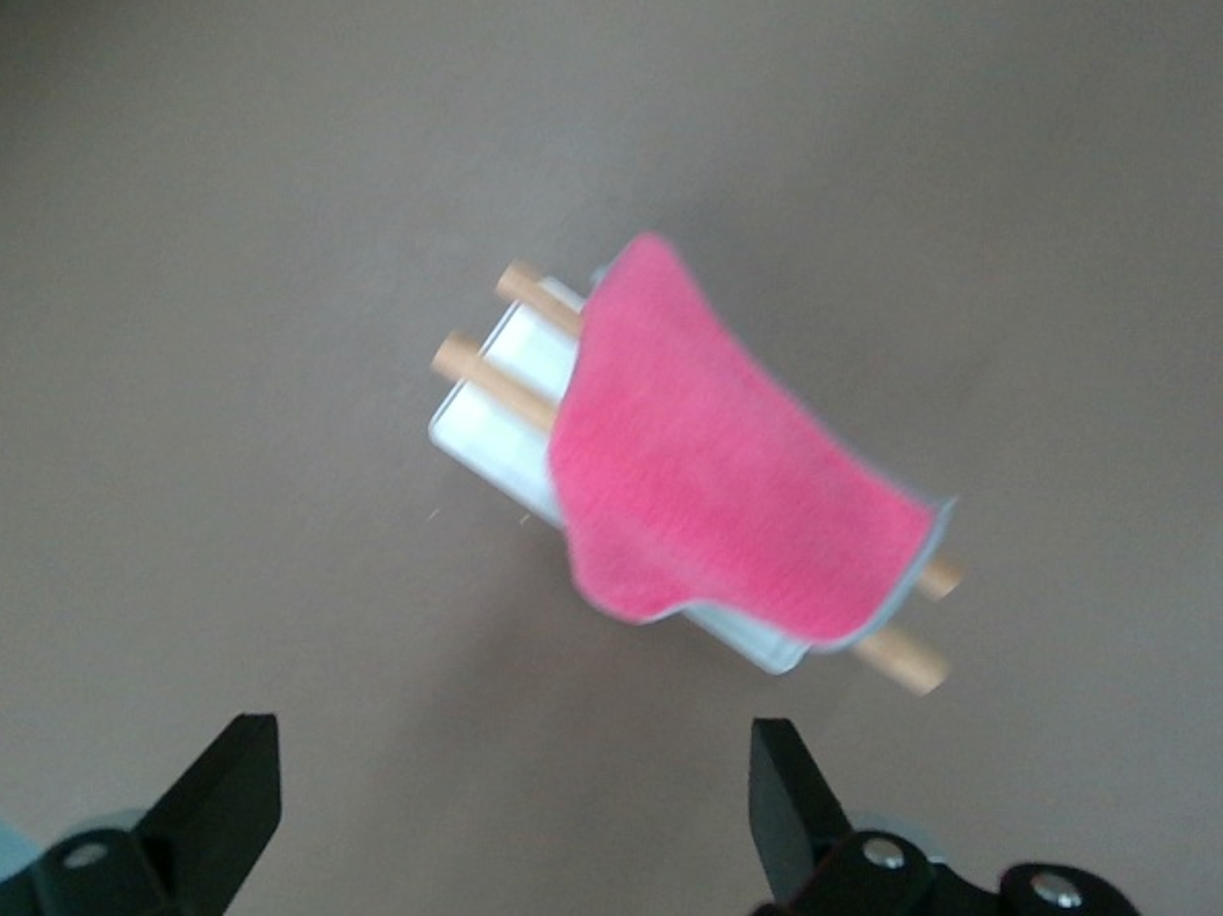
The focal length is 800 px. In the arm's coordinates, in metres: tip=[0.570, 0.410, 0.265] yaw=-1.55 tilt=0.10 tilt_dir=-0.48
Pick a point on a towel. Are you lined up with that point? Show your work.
Towel: pixel (709, 492)
Going straight down, the gripper lands at: (529, 545)
Error right in the picture ≈ 0.070 m
Error up in the picture ≈ 0.038 m
Picture right, in the arm's axes = (cos(yaw), sin(yaw)) = (cos(-1.55), sin(-1.55)) = (0.021, -1.000)
Picture up, in the arm's axes = (-sin(yaw), cos(yaw)) = (1.000, 0.021)
Move = error right * picture right + error up * picture up = 0.070 * (0.021, -1.000) + 0.038 * (1.000, 0.021) = (0.039, -0.069) m
Goal = tip + move = (0.570, 0.410) + (0.039, -0.069) = (0.609, 0.341) m
Length of the move = sqrt(0.039^2 + (-0.069)^2) = 0.079 m
Lined up (within 0.02 m)? 0.079 >= 0.02, so no
